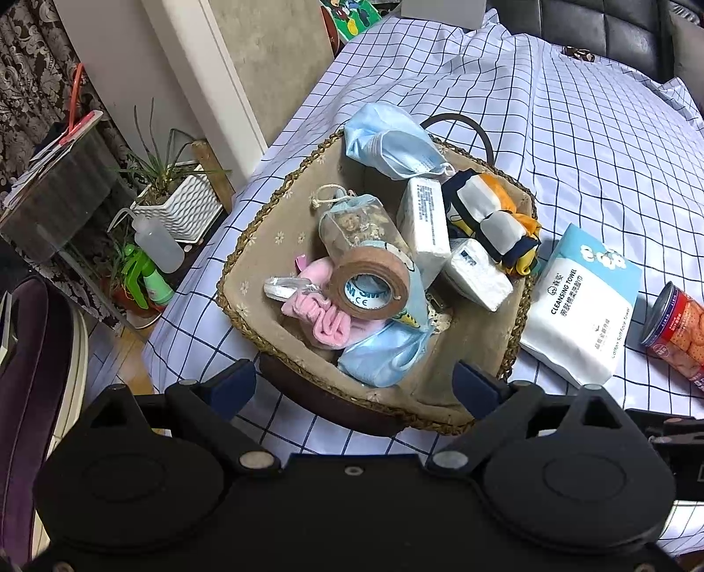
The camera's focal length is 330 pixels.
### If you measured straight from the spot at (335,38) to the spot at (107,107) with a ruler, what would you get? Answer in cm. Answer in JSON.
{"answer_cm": 56.2}

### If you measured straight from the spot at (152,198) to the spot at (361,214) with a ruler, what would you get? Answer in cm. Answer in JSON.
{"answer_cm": 49.0}

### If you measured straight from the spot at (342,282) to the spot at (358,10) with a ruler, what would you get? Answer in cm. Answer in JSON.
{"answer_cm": 87.9}

